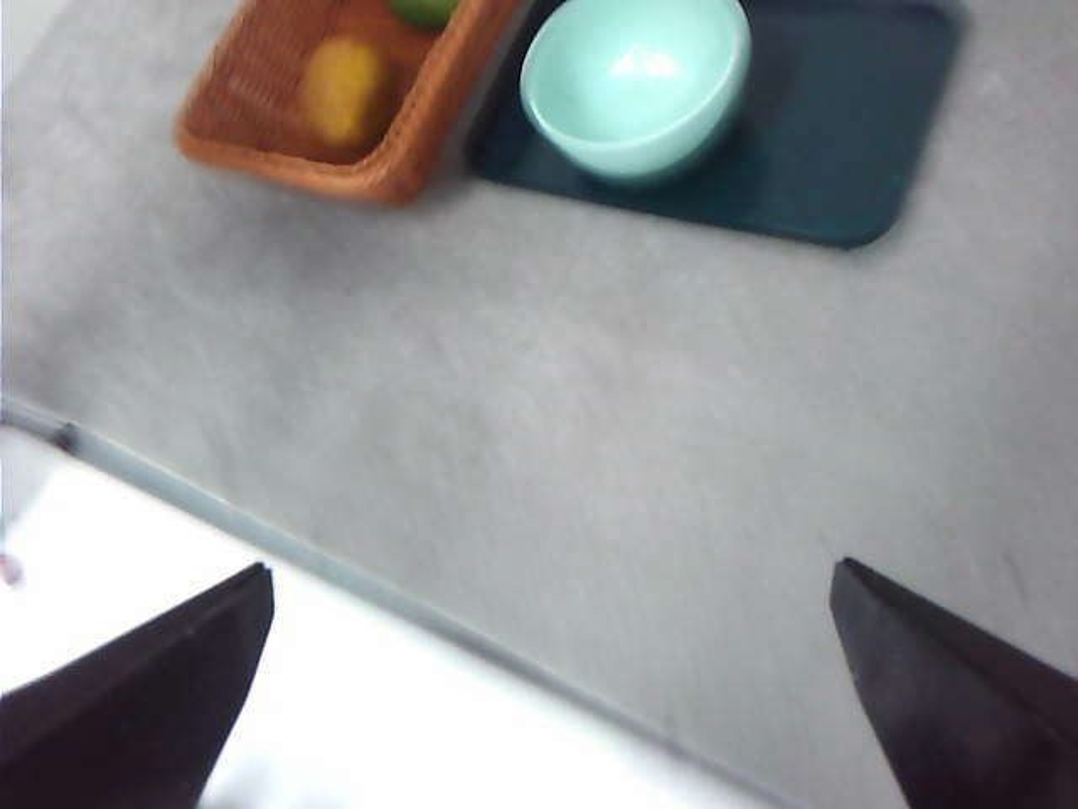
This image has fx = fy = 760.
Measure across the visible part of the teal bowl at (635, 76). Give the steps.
Real size ~ 12.0 cm
Opposite edges: (519, 93), (741, 93)
Size in the image = 741 - 519 = 222 px
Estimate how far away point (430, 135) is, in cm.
47.8
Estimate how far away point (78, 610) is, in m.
0.47
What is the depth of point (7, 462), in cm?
53.8
